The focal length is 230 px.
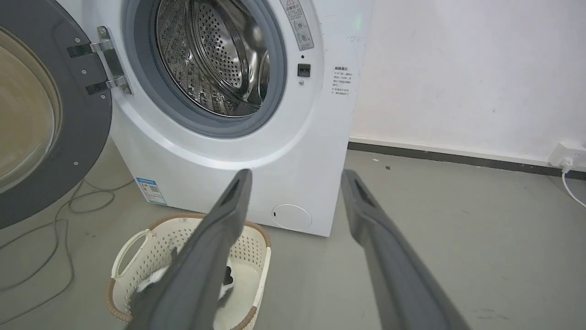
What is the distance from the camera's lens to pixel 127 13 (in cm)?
40.6

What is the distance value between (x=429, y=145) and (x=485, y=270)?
529 millimetres

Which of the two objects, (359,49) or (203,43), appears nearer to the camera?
(359,49)

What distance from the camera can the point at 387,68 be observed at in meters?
0.825

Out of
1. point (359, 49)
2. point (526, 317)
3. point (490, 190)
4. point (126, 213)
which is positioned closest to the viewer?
point (359, 49)

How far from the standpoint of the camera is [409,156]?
1.015 meters

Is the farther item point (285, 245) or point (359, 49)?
point (285, 245)

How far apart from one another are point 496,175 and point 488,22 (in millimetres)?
612

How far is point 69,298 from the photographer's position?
1.732 ft

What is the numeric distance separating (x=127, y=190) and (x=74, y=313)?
447 mm

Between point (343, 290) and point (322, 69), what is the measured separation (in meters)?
0.524

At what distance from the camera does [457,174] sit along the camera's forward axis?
0.933 m

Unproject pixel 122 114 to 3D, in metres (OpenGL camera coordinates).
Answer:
(-0.411, 0.120, -0.537)

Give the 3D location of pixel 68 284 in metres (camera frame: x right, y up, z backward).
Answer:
(-0.588, -0.319, -0.555)

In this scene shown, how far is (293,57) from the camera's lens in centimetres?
39.6

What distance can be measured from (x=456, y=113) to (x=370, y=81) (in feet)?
1.194

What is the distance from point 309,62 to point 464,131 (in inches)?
33.32

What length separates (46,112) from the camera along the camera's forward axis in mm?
385

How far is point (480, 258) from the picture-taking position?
0.629 m

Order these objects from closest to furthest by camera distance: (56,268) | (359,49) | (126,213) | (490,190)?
(359,49) < (56,268) < (126,213) < (490,190)

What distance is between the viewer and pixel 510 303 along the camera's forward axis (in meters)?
0.529

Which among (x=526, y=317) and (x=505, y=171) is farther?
(x=505, y=171)

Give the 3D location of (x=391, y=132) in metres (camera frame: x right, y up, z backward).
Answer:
(0.434, 0.134, -0.971)
